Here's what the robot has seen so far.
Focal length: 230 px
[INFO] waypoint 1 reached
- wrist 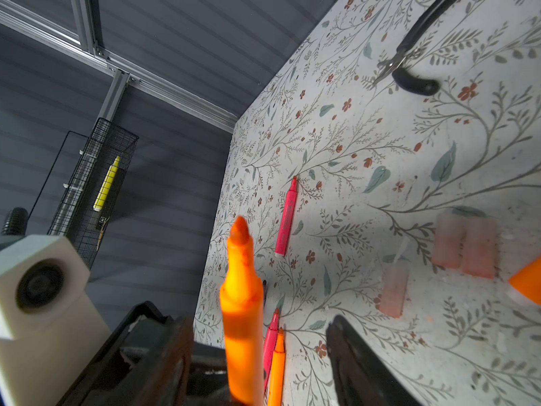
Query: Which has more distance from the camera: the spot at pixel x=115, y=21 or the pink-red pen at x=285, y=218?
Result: The spot at pixel x=115, y=21
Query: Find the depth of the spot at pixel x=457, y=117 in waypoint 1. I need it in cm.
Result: 19.5 cm
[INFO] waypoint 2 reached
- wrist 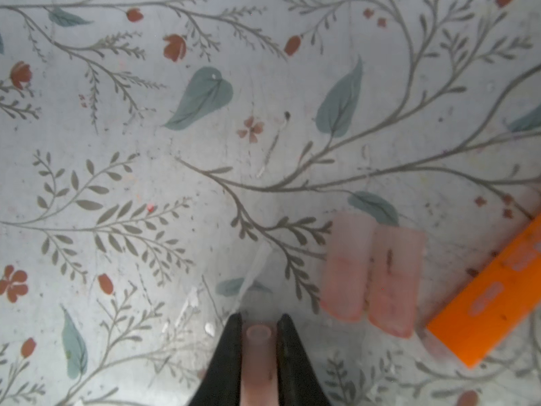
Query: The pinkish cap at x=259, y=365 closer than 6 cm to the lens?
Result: No
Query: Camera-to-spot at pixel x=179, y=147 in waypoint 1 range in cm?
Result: 74.2 cm
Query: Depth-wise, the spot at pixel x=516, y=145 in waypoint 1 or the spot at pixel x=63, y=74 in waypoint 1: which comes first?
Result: The spot at pixel x=516, y=145 in waypoint 1
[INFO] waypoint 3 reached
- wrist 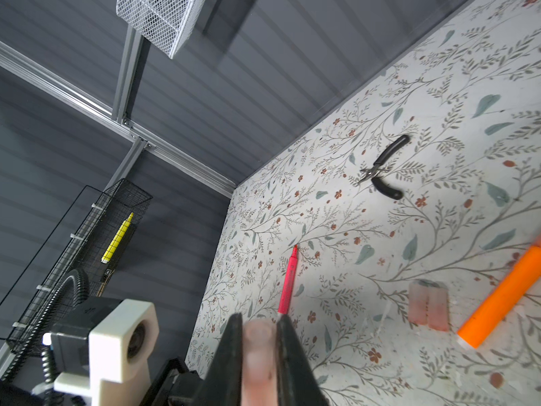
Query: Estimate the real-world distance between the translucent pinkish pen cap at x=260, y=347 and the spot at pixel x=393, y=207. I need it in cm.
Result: 31.0 cm
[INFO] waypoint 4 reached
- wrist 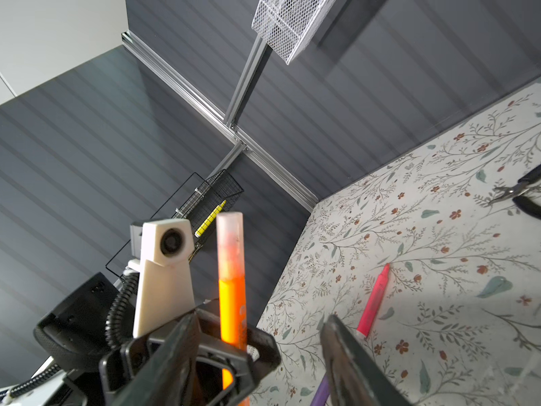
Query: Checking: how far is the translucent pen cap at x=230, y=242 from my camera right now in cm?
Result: 12.6 cm
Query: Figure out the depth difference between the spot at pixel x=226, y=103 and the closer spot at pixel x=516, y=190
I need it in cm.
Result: 53.5 cm
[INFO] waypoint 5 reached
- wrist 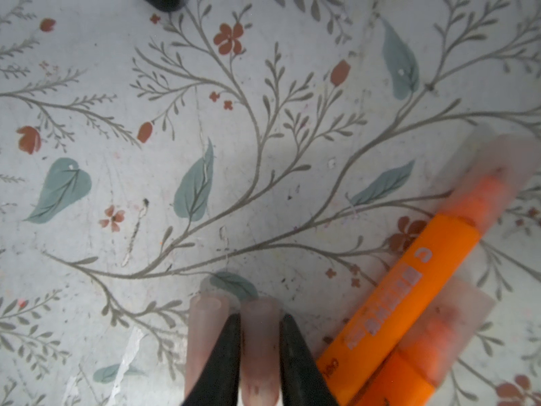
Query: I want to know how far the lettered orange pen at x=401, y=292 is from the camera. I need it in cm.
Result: 8.5 cm
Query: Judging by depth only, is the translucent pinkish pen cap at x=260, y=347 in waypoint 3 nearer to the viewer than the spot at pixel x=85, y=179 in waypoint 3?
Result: Yes
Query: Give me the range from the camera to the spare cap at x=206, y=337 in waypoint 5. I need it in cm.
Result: 8.9 cm
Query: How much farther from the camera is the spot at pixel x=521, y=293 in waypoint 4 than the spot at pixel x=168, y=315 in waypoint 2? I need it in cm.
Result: 13.9 cm
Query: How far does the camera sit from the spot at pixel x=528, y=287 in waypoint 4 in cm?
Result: 23.8 cm
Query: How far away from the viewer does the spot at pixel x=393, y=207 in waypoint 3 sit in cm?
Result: 32.6 cm
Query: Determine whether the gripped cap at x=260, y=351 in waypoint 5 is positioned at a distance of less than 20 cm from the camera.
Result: Yes
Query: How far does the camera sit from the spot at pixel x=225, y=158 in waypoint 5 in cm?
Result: 9.5 cm
